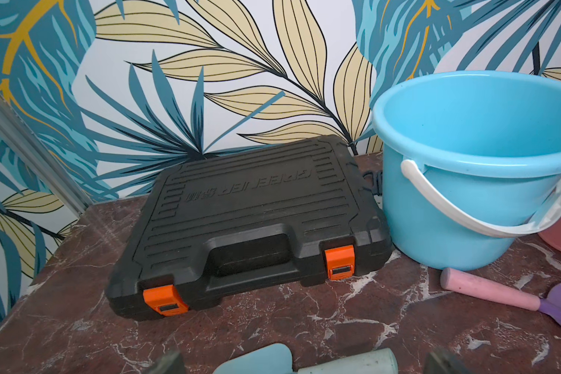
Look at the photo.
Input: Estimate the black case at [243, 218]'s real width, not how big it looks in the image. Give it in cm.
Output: about 34.7 centimeters
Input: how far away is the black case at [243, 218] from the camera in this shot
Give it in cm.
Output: about 35.6 centimeters
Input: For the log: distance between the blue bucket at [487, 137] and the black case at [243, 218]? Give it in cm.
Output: about 36.3 centimeters
